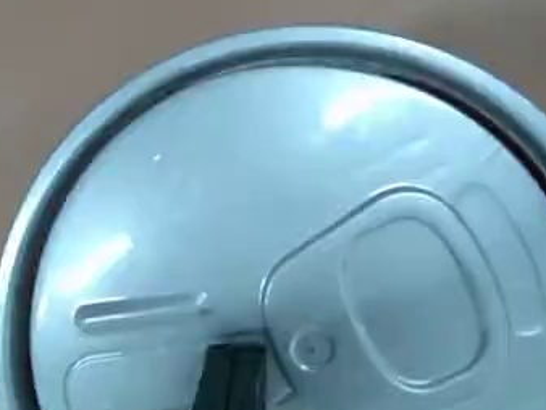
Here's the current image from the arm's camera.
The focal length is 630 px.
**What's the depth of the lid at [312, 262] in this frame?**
6.1 inches.

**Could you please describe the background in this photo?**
The background is a plain brownish surface.

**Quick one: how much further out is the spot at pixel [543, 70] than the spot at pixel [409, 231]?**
The spot at pixel [543, 70] sits 7.4 inches further back.

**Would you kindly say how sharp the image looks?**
Rather soft and slightly blurry.

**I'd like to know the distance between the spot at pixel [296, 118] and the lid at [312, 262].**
1.4 inches

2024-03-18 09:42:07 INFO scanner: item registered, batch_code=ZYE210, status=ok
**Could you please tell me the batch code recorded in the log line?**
ZYE210

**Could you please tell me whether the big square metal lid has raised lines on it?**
It does have raised lines, but the metal lid is round rather than square.

